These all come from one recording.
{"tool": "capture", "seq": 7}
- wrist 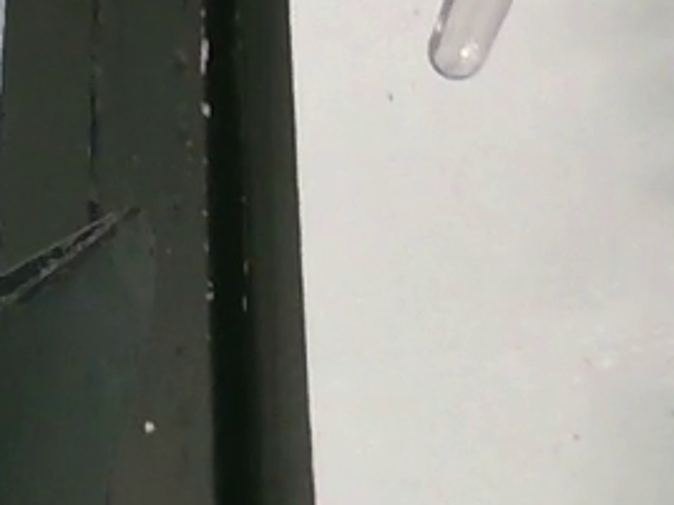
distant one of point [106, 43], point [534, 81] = Point [106, 43]
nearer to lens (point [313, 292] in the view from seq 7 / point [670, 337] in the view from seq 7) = Point [670, 337] in the view from seq 7
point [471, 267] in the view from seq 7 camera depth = 35.0 cm
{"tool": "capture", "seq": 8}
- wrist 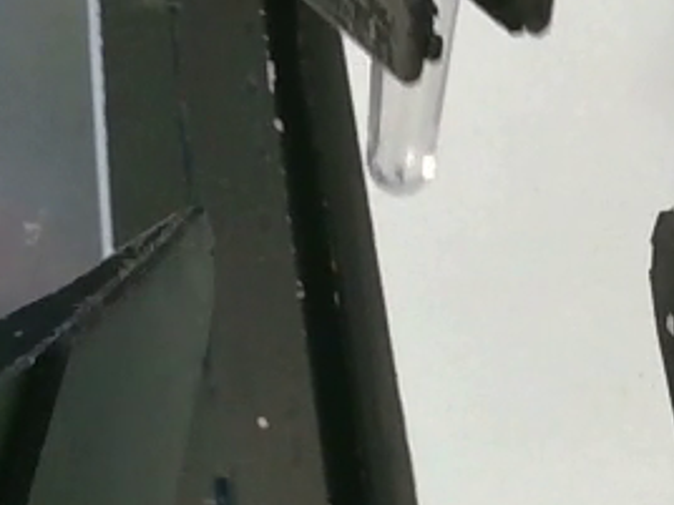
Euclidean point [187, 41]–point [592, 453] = 28.7 cm
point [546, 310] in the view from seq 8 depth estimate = 35.3 cm
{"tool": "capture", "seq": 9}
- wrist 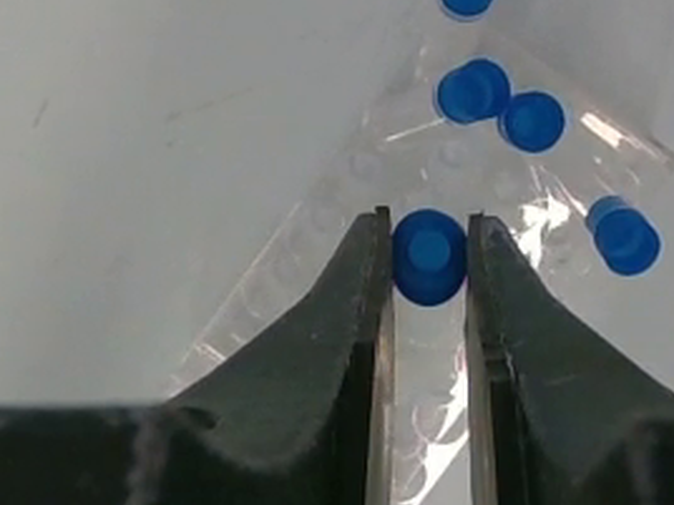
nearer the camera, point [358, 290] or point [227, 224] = Point [358, 290]
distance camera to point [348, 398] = 8.4 cm
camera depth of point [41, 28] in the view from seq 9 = 29.4 cm
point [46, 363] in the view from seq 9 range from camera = 31.1 cm
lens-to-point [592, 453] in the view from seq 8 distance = 33.6 cm
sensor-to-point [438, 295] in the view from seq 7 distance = 35.6 cm
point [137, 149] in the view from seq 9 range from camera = 29.8 cm
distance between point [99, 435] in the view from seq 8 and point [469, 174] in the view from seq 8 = 28.9 cm
